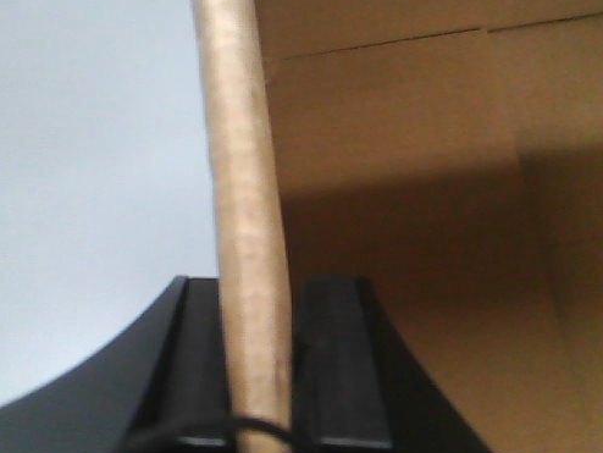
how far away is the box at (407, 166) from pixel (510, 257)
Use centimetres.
7.4 cm
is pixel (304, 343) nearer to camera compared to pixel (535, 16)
yes
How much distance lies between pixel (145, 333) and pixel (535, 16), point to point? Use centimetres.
32.3 cm
